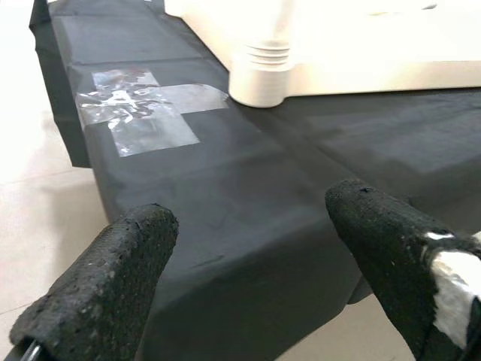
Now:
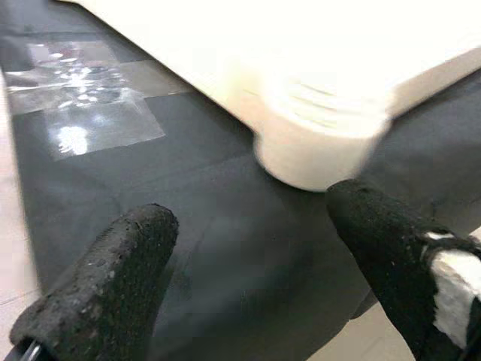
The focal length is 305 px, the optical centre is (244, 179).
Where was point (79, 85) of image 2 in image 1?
[131, 103]
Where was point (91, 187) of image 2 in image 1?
[146, 177]
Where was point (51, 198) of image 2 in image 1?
[118, 183]
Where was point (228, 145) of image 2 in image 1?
[250, 149]
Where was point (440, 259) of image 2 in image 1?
on the gripper
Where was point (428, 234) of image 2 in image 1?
on the gripper
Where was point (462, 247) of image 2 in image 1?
on the gripper
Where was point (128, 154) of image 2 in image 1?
[173, 154]
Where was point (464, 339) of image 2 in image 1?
on the gripper
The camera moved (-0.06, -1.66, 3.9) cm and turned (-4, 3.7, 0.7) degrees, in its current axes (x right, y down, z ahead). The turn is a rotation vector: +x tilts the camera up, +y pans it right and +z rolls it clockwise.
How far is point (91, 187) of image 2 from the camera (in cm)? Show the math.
In image 1: (146, 177)
Lens distortion: small
With the camera's turn undone = (146, 177) rotated by (4, -3.7, -0.7) degrees = (123, 157)
Shift in x = 123 - 91 = 32 px
Pixels from centre = 123 - 244 = -121 px
Depth = (focal length · move right - pixels from centre · move ahead) / shift = (305 · (-0.06) - (-121) · 3.9) / 32 = (-18.3 - (-471.9)) / 32 = 453.6 / 32 = 14.2 cm
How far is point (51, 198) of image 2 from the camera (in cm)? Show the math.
In image 1: (118, 183)
Lens distortion: small
With the camera's turn undone = (118, 183) rotated by (4, -3.7, -0.7) degrees = (94, 163)
Shift in x = 94 - 51 = 43 px
Pixels from centre = 94 - 244 = -150 px
Depth = (focal length · move right - pixels from centre · move ahead) / shift = (305 · (-0.06) - (-150) · 3.9) / 43 = (-18.3 - (-585)) / 43 = 566.7 / 43 = 13.2 cm
